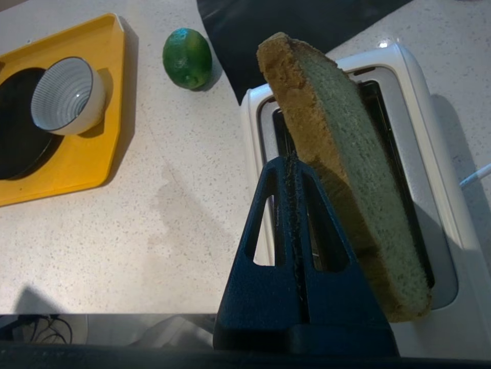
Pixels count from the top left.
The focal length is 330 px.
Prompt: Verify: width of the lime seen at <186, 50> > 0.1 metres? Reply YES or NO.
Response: NO

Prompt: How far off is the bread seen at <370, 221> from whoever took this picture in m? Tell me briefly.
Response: Looking through the camera, the bread seen at <370, 221> is about 0.135 metres away.

